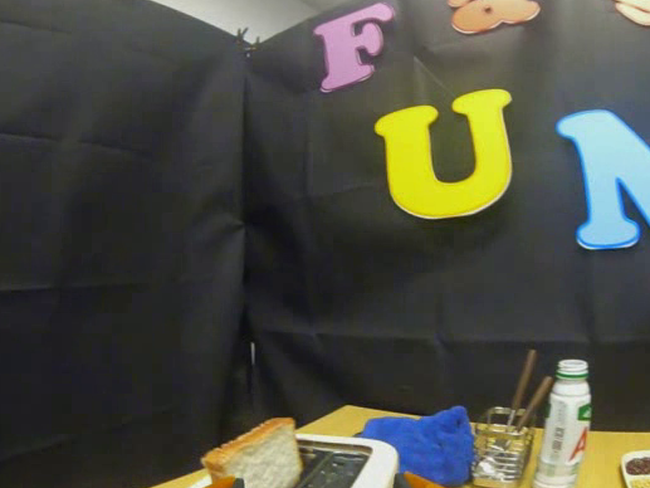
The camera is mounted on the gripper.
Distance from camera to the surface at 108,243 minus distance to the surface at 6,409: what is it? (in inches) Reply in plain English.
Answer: About 10.6 inches further away.
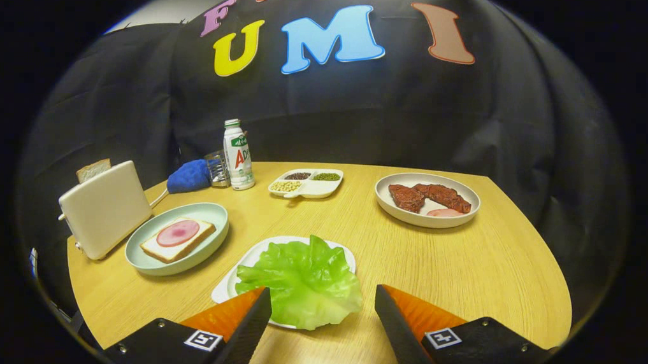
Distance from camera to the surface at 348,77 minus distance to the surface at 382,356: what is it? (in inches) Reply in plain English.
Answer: About 20.2 inches further away.
